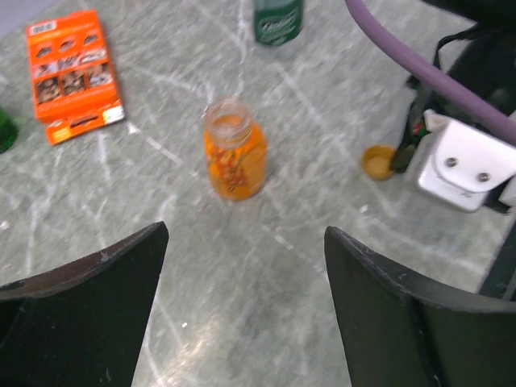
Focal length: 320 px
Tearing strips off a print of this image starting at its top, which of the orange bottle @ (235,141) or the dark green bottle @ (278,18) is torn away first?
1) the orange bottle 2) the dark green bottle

2)

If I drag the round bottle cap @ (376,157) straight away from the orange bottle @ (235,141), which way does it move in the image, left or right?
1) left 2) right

2)

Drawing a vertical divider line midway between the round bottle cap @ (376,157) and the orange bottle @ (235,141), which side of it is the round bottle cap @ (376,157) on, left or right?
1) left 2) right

2)

